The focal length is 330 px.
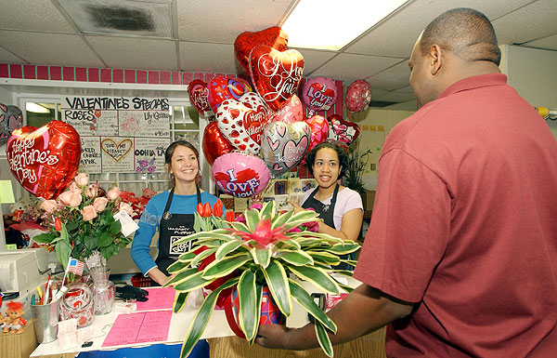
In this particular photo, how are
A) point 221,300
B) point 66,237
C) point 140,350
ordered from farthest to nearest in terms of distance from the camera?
point 66,237
point 140,350
point 221,300

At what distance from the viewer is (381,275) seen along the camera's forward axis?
0.64 metres

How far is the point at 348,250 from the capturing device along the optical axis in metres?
0.89

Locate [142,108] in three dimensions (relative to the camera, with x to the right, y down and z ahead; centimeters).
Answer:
(-164, -85, 396)

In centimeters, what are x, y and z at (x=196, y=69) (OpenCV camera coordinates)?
(-97, -129, 387)

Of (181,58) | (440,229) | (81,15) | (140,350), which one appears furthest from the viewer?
(181,58)

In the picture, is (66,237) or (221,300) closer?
(221,300)

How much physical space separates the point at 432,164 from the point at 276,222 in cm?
41

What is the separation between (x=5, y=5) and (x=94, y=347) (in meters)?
2.40

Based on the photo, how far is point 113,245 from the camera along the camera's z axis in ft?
4.66

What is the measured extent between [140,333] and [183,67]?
3.21 meters

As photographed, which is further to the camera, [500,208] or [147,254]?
[147,254]

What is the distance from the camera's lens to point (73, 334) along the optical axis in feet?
3.86

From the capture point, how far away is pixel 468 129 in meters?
0.62

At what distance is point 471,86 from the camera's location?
0.67m

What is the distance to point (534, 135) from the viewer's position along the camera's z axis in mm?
641

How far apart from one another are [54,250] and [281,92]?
76.6 inches

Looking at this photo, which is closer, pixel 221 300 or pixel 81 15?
pixel 221 300

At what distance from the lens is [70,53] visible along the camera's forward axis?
3.25 metres

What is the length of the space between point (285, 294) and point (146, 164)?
12.1ft

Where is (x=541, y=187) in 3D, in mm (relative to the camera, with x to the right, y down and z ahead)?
(518, 16, 647)

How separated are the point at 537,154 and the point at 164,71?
3.97 meters

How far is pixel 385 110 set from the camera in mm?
6340
